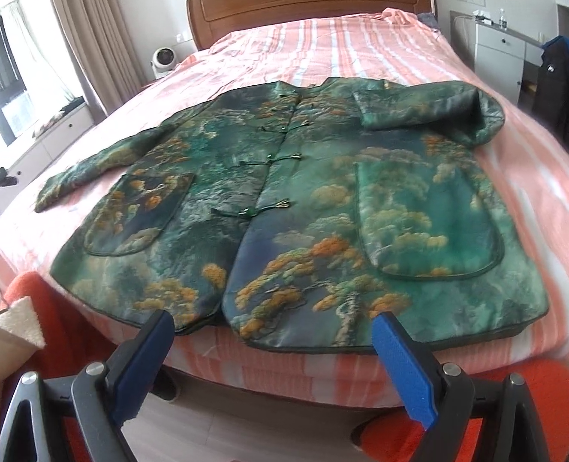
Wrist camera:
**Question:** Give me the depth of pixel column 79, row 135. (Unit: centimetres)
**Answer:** 159.3 cm

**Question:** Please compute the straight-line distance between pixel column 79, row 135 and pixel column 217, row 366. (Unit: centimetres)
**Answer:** 232.9 cm

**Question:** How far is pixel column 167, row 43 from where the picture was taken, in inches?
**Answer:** 69.2 in

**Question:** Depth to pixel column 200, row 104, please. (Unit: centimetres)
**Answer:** 55.1 cm

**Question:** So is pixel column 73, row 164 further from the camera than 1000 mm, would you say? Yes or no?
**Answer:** no

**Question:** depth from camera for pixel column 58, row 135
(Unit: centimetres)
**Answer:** 139.8 cm

